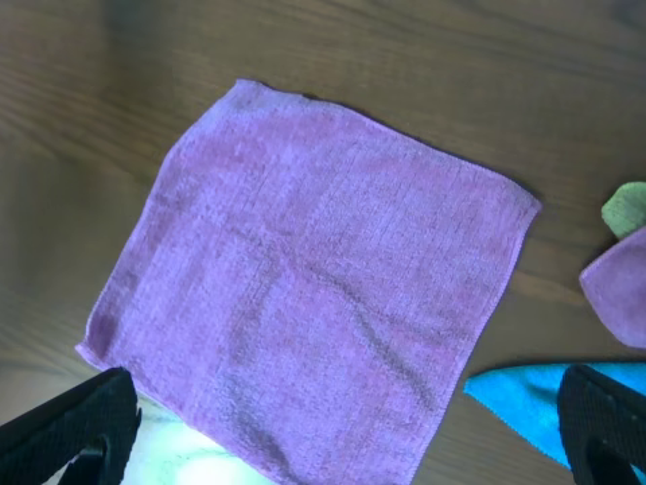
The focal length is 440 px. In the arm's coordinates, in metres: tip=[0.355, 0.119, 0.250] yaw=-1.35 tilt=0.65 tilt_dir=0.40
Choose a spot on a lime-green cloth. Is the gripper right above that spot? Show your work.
Lime-green cloth: pixel (645, 201)
Going straight down, the gripper lands at: (385, 350)
Error right in the image ≈ 0.194 m
Error up in the image ≈ 0.110 m
Image right, in the arm's axes = (cos(yaw), sin(yaw)) = (cos(-1.35), sin(-1.35)) = (0.219, -0.976)
Image up, in the arm's axes = (-sin(yaw), cos(yaw)) = (0.976, 0.219)
Move = error right · image right + error up · image up = 0.194 · (0.219, -0.976) + 0.110 · (0.976, 0.219) = (0.150, -0.165) m
Goal = tip + move = (0.355, 0.119) + (0.150, -0.165) = (0.505, -0.046) m
Length of the move = √(0.150² + (-0.165)²) = 0.223 m
Lined up (within 0.02 m)? 0.223 ≥ 0.02, so no
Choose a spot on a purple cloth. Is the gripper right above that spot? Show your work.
Purple cloth: pixel (298, 302)
Going straight down, the gripper lands at: (385, 350)
Error right in the image ≈ -0.071 m
Error up in the image ≈ 0.039 m
Image right, in the arm's axes = (cos(yaw), sin(yaw)) = (cos(-1.35), sin(-1.35)) = (0.219, -0.976)
Image up, in the arm's axes = (-sin(yaw), cos(yaw)) = (0.976, 0.219)
Move = error right · image right + error up · image up = -0.071 · (0.219, -0.976) + 0.039 · (0.976, 0.219) = (0.023, 0.078) m
Goal = tip + move = (0.355, 0.119) + (0.023, 0.078) = (0.378, 0.197) m
Length of the move = √(0.023² + 0.078²) = 0.081 m
Lined up (within 0.02 m)? 0.081 ≥ 0.02, so no
